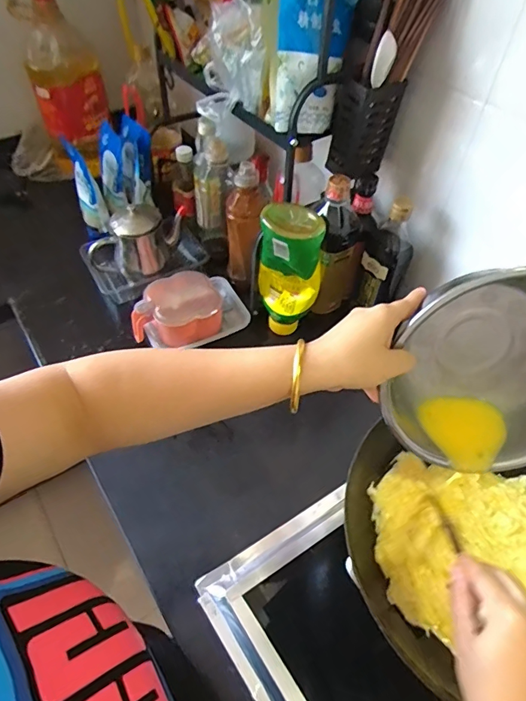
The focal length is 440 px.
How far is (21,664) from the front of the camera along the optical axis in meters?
0.191

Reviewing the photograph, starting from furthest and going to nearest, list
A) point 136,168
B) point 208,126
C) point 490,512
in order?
point 136,168 → point 208,126 → point 490,512

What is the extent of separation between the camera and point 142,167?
38.15 inches

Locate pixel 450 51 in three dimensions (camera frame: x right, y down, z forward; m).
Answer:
(0.229, -0.364, 0.570)

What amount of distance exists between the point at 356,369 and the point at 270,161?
56.1 centimetres

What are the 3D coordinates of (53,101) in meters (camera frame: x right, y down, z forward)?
(-0.403, -0.477, 0.885)

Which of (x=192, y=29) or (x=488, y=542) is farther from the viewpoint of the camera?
(x=192, y=29)

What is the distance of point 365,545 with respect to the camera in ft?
1.584

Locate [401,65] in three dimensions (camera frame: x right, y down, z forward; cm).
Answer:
(17.6, -36.2, 59.3)

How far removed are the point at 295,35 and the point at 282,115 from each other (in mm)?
88

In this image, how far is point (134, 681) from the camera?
224 millimetres

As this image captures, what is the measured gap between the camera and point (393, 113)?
64.0cm

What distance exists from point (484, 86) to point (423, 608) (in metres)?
0.603

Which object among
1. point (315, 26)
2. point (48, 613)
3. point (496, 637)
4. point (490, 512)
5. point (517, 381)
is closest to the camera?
point (48, 613)

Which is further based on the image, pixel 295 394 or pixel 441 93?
pixel 441 93

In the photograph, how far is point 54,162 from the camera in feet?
3.533

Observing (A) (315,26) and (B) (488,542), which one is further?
(A) (315,26)

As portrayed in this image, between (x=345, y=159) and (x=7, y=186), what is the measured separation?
0.853 metres

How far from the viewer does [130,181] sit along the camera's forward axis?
0.992 meters

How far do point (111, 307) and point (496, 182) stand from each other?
734 mm

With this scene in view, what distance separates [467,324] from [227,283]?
51.0cm

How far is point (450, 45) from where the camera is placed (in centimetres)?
56.8

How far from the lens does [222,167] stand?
838 millimetres
